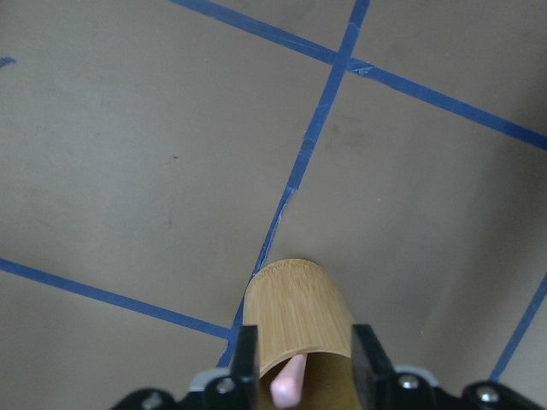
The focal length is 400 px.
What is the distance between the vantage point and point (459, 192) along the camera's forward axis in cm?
32.0

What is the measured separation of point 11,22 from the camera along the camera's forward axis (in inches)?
10.93

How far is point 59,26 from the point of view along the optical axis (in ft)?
0.92

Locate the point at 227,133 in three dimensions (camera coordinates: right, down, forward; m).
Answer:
(-0.036, -0.054, 0.301)

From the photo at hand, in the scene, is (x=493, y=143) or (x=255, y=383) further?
(x=493, y=143)

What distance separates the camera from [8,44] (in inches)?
11.05

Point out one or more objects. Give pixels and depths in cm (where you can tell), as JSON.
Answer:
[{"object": "chopstick", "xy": [290, 387]}, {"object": "bamboo cylinder", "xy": [295, 308], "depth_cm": 24.6}]

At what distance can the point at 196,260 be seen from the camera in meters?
0.32

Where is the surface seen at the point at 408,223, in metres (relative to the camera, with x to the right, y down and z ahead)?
(0.108, 0.015, 0.324)

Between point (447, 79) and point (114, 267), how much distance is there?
0.30 metres

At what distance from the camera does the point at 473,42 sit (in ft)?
0.96

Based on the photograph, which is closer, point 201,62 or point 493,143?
point 201,62

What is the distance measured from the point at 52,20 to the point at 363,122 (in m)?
0.24

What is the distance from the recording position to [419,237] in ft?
1.07

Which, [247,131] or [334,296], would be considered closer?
[334,296]

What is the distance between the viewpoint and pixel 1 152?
11.73 inches

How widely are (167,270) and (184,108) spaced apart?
0.429 feet

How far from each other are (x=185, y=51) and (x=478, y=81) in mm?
219
